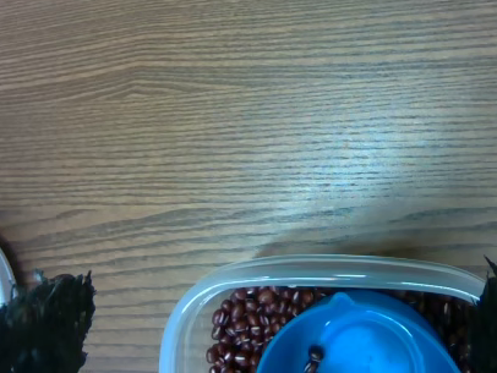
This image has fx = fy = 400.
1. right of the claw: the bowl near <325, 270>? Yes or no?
yes
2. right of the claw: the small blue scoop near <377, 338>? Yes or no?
yes
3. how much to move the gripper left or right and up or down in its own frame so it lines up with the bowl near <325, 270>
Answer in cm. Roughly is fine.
right: 1 cm and down: 4 cm
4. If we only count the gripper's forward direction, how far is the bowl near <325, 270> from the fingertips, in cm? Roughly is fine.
6 cm
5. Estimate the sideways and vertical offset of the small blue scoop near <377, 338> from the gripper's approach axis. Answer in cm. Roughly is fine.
right: 4 cm and down: 7 cm
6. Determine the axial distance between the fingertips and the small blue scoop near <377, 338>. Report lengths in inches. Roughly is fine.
2 in
